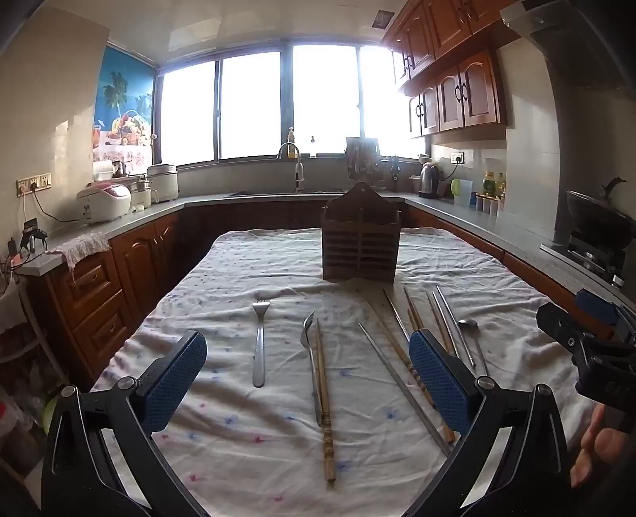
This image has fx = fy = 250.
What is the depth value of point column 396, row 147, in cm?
195.7 cm
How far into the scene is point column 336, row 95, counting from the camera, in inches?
72.1 in
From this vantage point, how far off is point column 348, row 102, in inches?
73.0 in
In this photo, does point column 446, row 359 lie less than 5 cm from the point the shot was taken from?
no
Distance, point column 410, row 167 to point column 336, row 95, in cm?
92.2 cm
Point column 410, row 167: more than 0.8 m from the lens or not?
yes
